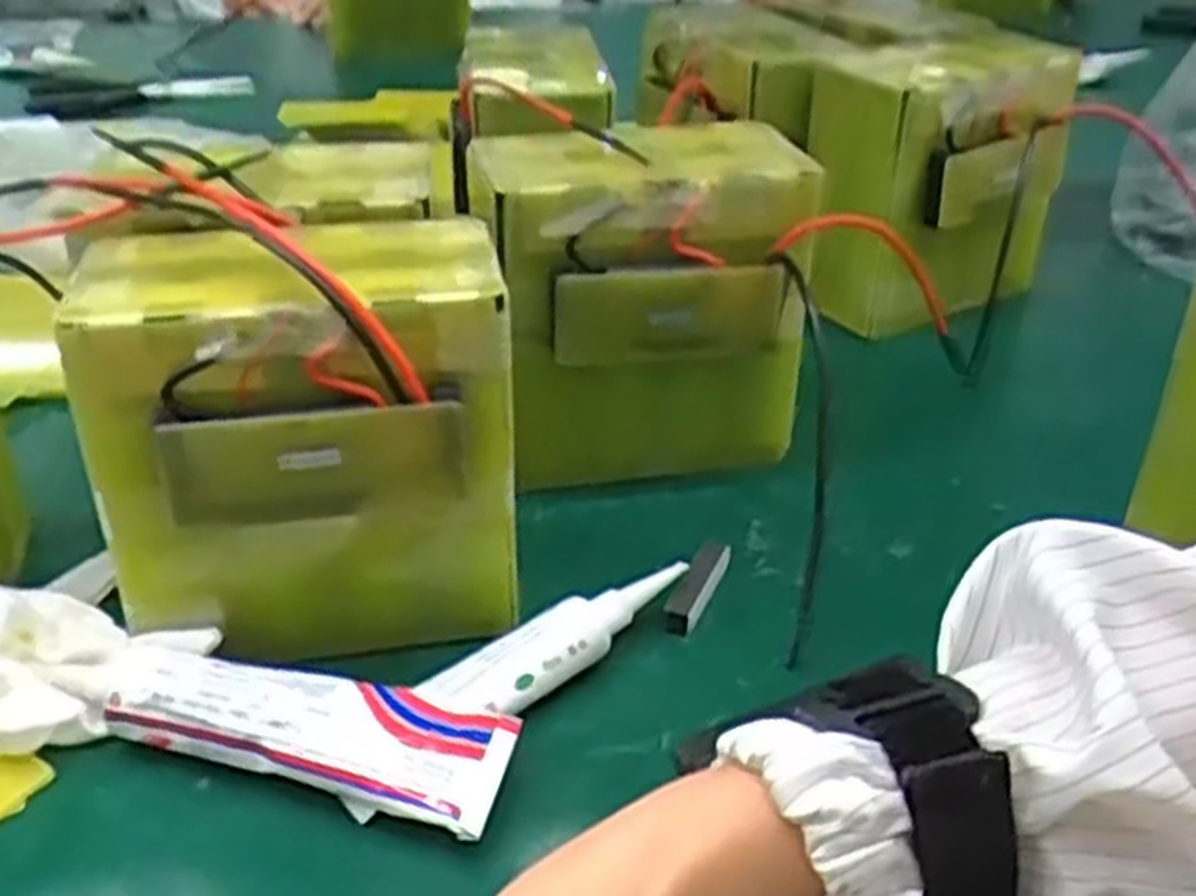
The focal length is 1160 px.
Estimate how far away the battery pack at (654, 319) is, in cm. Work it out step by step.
Endpoints: (634, 123), (634, 480)
Real size ~ 16.4 cm
Apparent size = 480 - 123 = 357 px
Distance from the camera = focal length * real size / apparent size = 1160 * 16.4 / 357 = 53.3 cm
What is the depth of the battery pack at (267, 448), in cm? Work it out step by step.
Endpoints: (70, 411), (512, 411)
Real size ~ 16.2 cm
Apparent size = 512 - 70 = 442 px
Distance from the camera = focal length * real size / apparent size = 1160 * 16.2 / 442 = 42.5 cm
